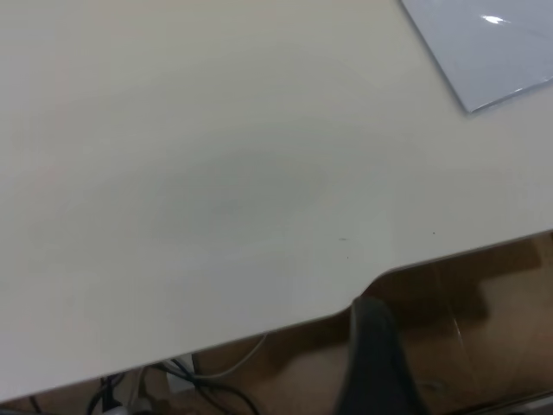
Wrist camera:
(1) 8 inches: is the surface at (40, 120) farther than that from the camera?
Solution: Yes
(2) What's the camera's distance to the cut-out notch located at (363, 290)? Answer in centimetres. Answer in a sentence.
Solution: Looking through the camera, the cut-out notch located at (363, 290) is about 45.1 centimetres away.
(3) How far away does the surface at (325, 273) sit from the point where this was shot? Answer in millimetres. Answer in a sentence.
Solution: Relative to the camera, the surface at (325, 273) sits at a depth of 455 millimetres.
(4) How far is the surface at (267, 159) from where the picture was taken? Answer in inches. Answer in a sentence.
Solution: From the lens, the surface at (267, 159) is about 19.2 inches away.
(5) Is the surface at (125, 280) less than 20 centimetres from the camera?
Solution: No
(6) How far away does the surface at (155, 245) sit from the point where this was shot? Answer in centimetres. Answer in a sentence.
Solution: From the lens, the surface at (155, 245) is about 46.7 centimetres away.
